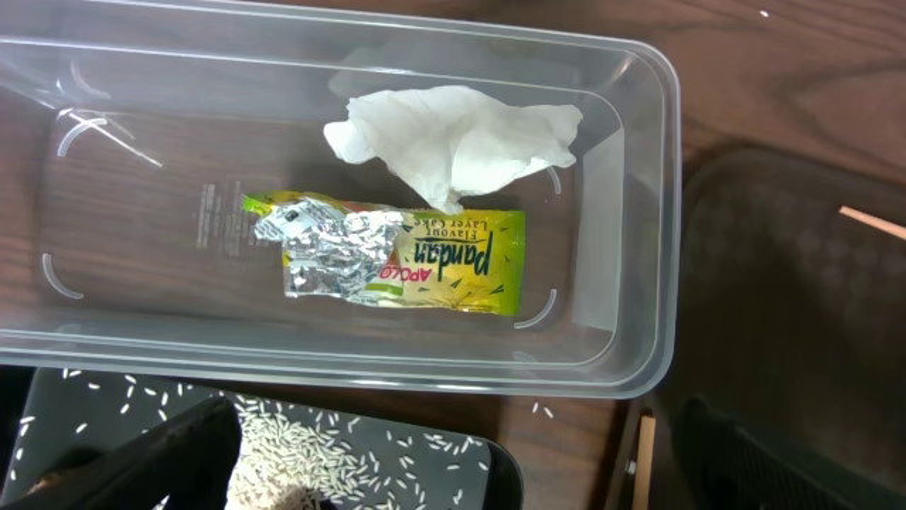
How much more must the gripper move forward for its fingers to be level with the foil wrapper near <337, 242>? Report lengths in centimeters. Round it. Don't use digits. thirteen centimetres
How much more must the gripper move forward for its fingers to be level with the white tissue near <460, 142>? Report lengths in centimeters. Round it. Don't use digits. fourteen centimetres
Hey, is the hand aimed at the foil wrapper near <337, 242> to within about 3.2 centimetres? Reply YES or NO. NO
